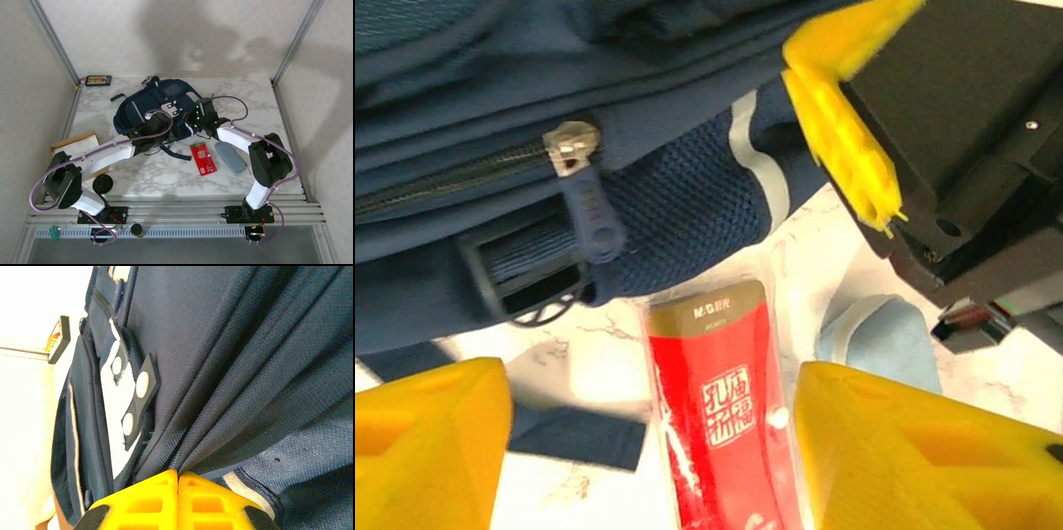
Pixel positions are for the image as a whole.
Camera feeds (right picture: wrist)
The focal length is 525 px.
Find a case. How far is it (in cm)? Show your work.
Location: (877, 339)
Edge pixels: (824, 317), (933, 348)
Span in the image = sqrt((933 - 824)^2 + (348 - 317)^2) = 113 px
Real span: about 6.6 cm
Depth = focal length * real span / span in the image = 525 * 6.6 / 113 = 30.7 cm
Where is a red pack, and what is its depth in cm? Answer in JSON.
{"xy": [716, 426], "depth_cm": 26.9}
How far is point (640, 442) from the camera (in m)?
0.25
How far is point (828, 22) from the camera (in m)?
0.15
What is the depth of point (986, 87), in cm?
11.9
